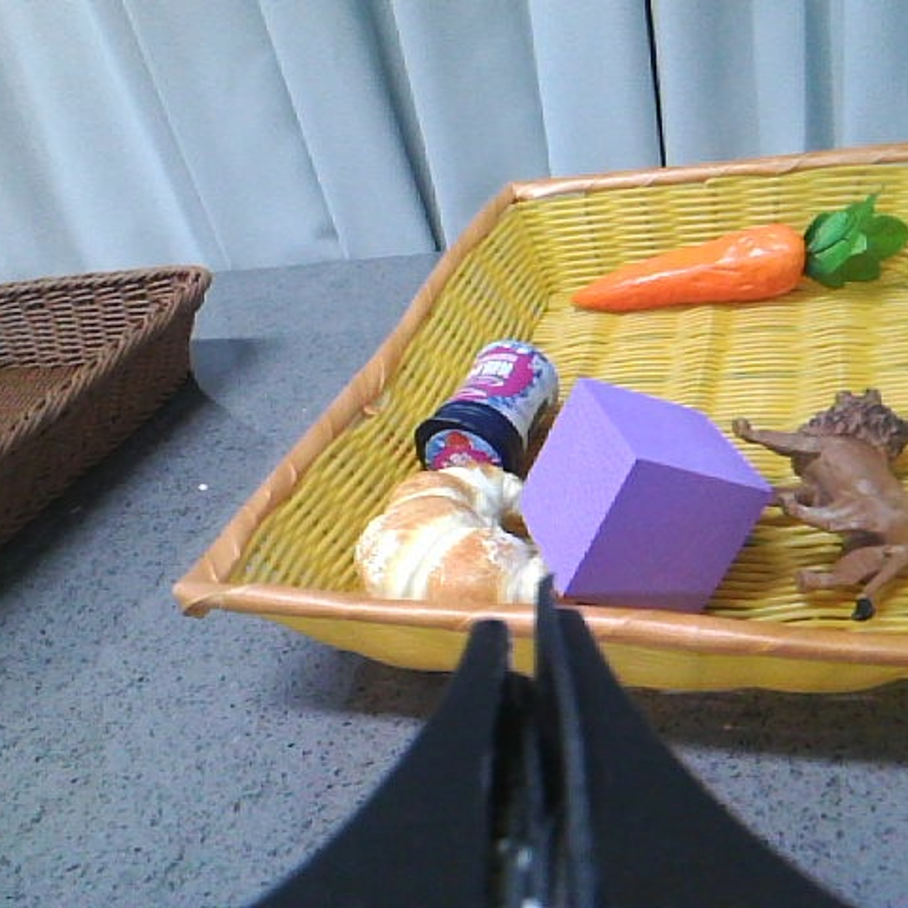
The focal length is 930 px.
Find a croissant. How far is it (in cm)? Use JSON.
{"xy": [439, 543], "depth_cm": 33.8}
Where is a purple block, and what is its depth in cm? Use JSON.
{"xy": [642, 502], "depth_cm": 31.0}
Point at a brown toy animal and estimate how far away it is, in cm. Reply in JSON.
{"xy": [848, 492], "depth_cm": 35.3}
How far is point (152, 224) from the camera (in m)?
0.842
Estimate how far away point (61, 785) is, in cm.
34.7
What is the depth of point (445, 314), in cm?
52.1
